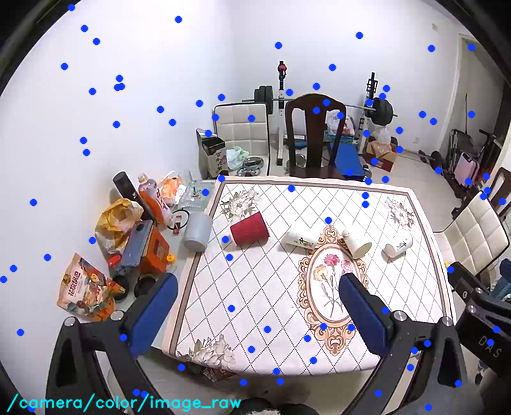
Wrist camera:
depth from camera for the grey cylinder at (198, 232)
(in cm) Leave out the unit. 58
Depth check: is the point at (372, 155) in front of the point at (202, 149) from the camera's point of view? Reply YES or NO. NO
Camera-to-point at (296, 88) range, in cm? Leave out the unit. 189
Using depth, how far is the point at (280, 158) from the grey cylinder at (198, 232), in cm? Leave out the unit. 177
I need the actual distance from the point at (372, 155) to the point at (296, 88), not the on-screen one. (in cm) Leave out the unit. 119
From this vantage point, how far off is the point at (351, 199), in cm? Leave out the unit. 71
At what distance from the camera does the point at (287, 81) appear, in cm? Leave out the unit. 184
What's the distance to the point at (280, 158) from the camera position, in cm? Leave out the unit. 214
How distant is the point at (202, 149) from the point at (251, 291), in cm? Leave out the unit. 99
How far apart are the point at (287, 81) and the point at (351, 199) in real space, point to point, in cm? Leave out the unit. 185
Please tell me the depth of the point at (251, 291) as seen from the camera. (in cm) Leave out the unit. 52
